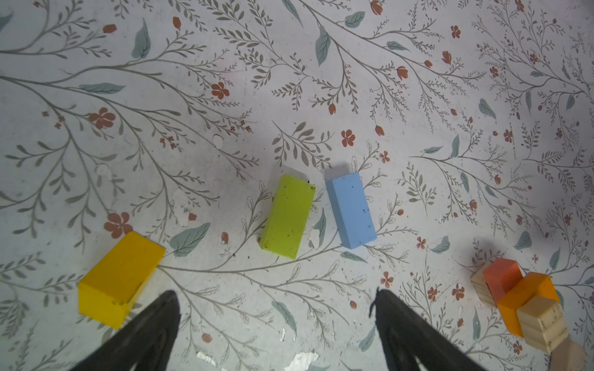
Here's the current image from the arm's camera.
The blue block seen at <350, 210>: how wide? I need it in cm. Tell me briefly.
3.2 cm or so.
What's the actual width across the green block seen at <287, 217>? I need it in cm. Tell me briefly.
About 3.2 cm across.
what is distance between the green block seen at <287, 217> and the yellow block seen at <120, 279>
I need it in cm. Answer in a sentence.
That's roughly 11.8 cm.
